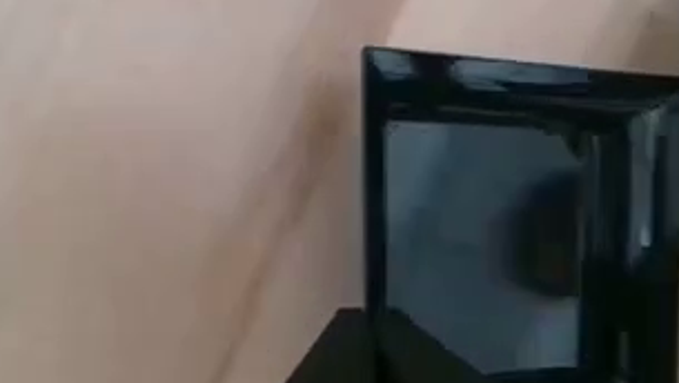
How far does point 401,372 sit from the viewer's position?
0.265ft

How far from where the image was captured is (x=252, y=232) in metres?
0.119

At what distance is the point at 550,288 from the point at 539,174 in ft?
0.069

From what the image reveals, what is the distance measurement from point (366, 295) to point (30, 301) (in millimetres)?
52

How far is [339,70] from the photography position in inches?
4.89

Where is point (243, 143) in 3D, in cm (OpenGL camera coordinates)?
(-1.6, 0.8, -11.8)

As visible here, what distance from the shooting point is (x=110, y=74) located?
11.1cm

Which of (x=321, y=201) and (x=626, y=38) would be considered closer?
(x=321, y=201)

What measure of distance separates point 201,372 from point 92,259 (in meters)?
0.025

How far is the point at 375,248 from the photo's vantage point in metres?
0.119

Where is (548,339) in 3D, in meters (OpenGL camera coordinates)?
(0.039, -0.028, -0.134)

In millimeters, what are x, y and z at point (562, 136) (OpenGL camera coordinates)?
(41, 10, -134)

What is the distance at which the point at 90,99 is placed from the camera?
0.110 metres

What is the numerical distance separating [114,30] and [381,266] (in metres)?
0.057

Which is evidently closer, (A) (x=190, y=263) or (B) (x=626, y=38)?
(A) (x=190, y=263)

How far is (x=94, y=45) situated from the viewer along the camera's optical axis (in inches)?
4.33

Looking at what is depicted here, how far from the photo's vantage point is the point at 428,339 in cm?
9.2

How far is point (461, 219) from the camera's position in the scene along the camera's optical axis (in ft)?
0.422

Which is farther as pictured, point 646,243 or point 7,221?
point 646,243

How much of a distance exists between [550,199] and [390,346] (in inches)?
2.29

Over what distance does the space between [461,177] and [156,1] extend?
0.194ft
